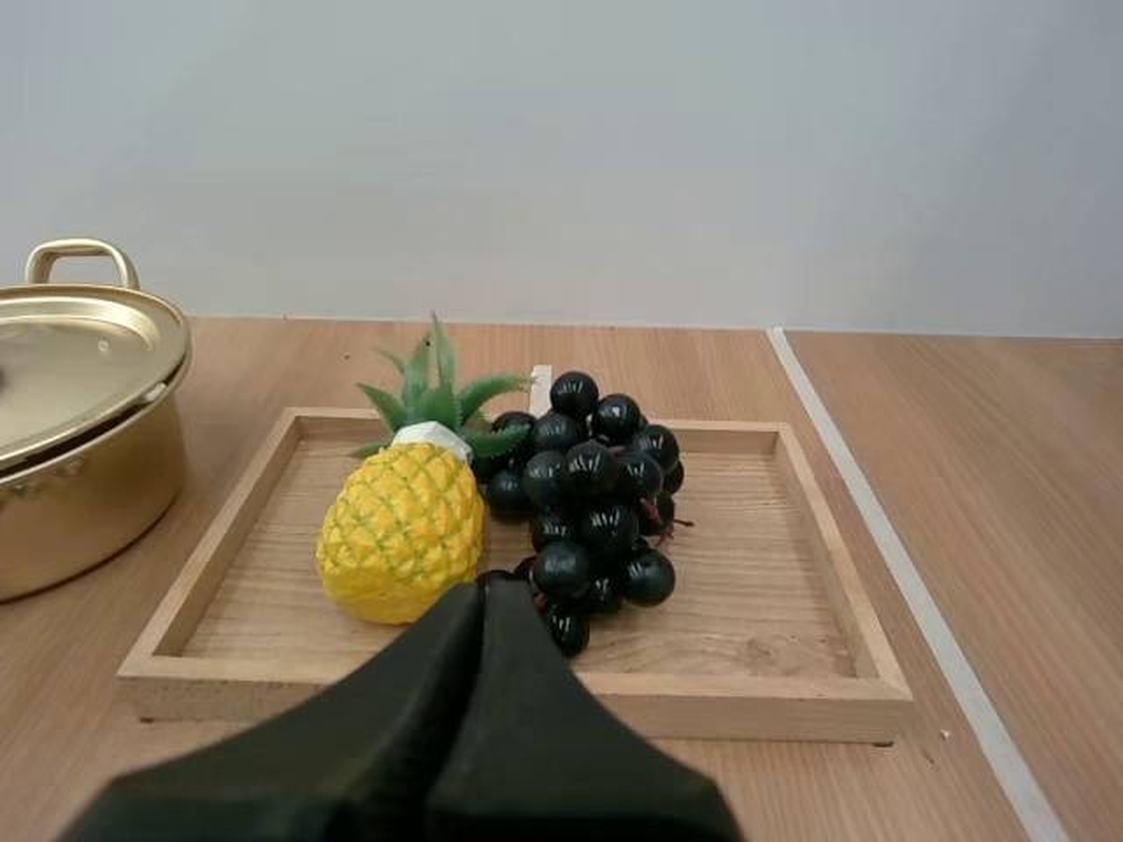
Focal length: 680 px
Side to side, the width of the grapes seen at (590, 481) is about 2.0 centimeters.
